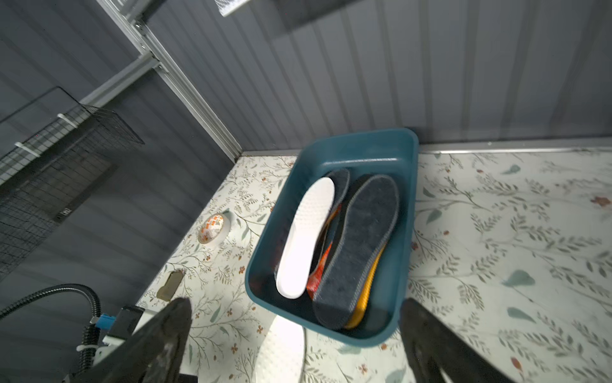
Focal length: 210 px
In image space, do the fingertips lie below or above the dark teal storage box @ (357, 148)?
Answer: below
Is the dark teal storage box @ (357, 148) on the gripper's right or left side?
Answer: right
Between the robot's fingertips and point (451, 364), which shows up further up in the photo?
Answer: the robot's fingertips
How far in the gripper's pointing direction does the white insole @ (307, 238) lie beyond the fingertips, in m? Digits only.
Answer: 0.237
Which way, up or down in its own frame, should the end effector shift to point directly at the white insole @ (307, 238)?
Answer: down
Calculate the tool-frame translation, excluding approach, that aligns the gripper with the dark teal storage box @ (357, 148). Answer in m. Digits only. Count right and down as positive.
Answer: (0.131, 0.052)
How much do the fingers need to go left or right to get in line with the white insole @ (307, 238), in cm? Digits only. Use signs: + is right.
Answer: 1.6
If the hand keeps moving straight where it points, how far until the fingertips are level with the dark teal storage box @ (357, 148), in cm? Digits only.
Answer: 39.8
